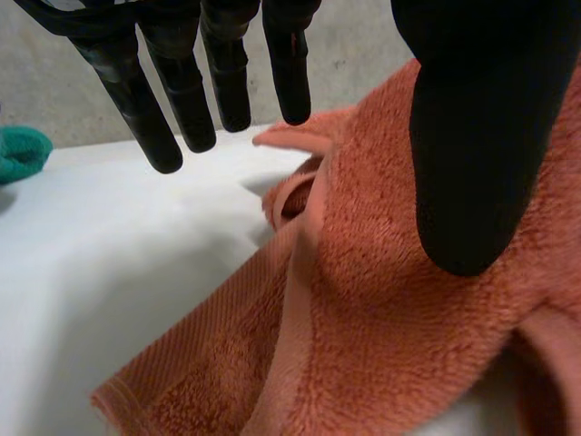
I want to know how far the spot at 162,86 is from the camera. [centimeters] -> 57.2 centimeters
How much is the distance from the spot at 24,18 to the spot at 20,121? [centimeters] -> 13.2 centimeters
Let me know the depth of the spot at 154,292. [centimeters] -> 16.3 centimeters
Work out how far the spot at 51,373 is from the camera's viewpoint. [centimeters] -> 11.9 centimeters
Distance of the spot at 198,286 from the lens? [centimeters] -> 16.7 centimeters
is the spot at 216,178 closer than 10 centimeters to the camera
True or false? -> false
